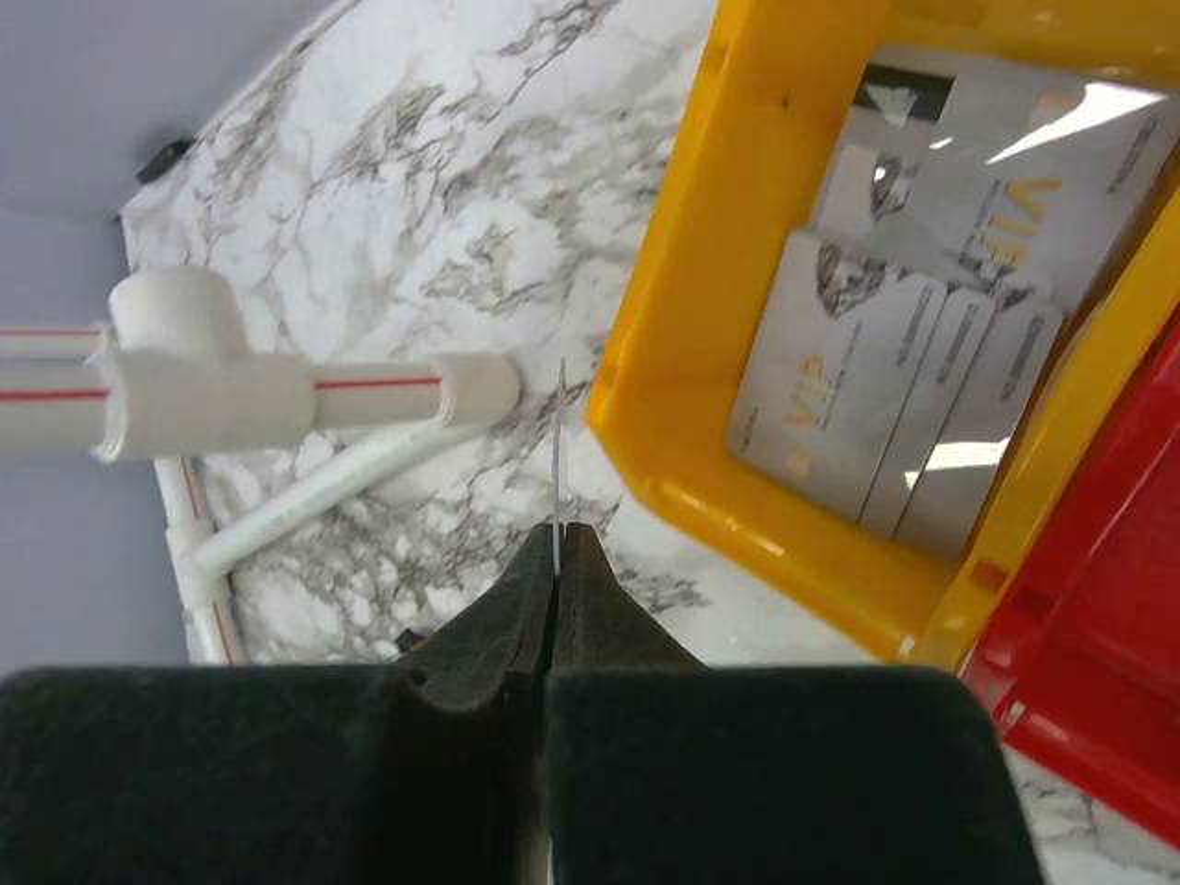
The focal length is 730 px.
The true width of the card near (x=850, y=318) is 0.054 m.
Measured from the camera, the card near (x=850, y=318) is 0.229 m away.
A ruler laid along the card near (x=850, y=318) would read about 0.080 m.
